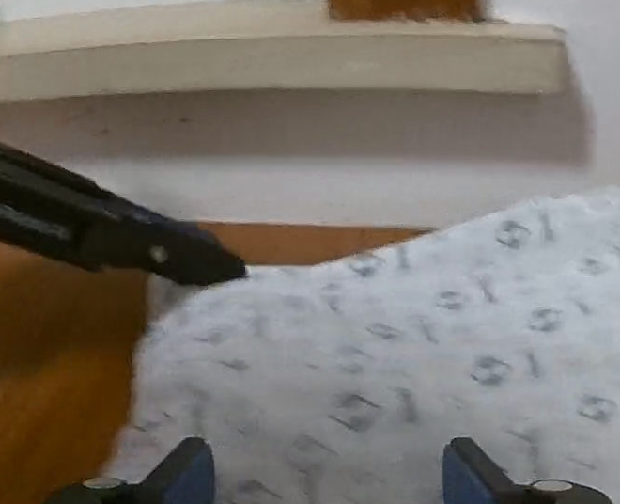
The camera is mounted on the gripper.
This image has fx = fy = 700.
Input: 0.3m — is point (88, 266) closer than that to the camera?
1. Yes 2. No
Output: 1
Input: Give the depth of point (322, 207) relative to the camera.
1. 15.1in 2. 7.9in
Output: 1
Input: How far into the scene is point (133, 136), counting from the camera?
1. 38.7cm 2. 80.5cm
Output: 1
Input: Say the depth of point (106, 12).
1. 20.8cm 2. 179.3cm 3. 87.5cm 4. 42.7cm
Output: 4
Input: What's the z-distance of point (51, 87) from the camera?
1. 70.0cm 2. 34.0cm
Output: 2
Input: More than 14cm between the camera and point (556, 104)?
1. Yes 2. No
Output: 1
